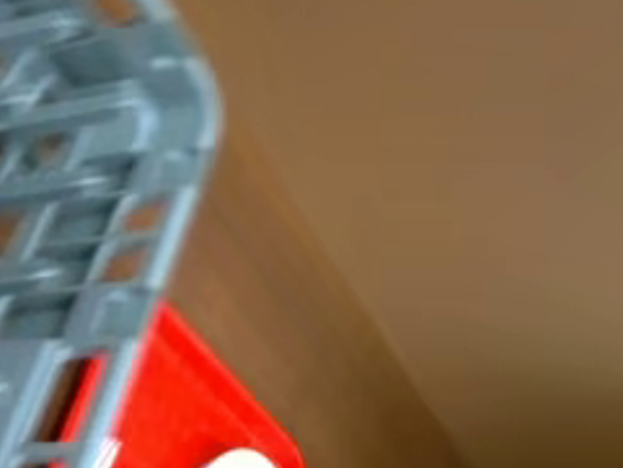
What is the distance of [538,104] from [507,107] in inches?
0.95

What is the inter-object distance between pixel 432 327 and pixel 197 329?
0.371 meters

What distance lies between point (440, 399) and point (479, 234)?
35.0cm

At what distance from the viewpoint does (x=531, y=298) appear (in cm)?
84.7

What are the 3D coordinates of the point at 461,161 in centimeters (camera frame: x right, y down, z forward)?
(12.7, -6.2, 70.0)

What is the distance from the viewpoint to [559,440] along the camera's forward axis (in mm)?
1099

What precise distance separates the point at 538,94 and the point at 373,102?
0.130 m

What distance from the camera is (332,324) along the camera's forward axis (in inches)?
32.90

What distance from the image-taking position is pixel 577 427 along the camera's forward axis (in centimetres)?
105.7

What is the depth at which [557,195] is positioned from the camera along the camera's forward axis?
716 millimetres

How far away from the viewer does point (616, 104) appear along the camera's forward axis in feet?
2.032

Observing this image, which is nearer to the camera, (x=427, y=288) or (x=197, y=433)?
(x=197, y=433)

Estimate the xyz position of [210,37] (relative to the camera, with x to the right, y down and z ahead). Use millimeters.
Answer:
(-76, -151, 640)

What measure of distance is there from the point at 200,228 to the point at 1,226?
0.722ft

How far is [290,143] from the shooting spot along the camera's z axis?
720mm

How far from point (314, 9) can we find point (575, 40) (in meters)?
0.189

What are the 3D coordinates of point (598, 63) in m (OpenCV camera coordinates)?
(0.211, -0.125, 0.592)

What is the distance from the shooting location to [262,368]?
2.307 feet

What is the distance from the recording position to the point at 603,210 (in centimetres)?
72.1
